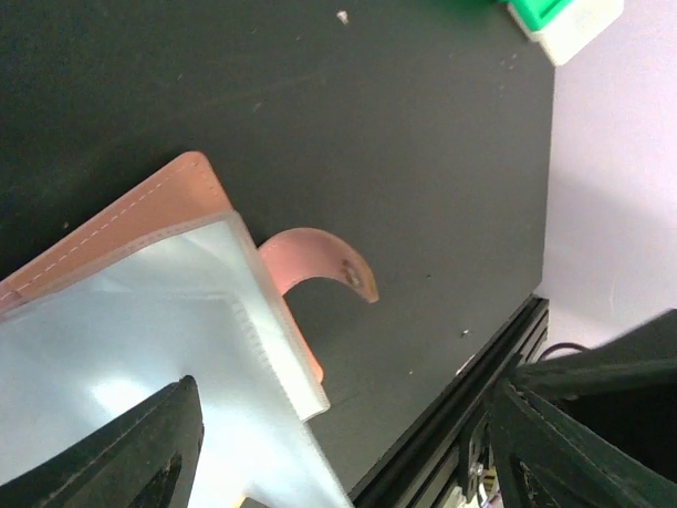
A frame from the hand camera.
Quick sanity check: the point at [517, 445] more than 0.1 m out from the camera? no
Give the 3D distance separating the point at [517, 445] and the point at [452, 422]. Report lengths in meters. 0.289 m
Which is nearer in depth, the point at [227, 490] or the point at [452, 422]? the point at [227, 490]
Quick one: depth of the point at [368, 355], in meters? 0.224 m
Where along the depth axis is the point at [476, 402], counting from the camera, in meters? 0.385 m
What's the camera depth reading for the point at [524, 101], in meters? 0.447 m
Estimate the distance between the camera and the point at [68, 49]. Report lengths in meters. 0.098 m
